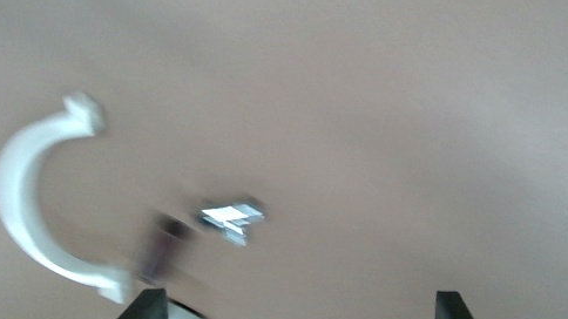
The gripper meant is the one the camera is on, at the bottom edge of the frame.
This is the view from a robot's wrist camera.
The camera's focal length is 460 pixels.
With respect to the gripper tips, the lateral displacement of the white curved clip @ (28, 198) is 11.2 in left.
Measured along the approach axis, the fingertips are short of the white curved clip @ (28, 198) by 10.8 in.
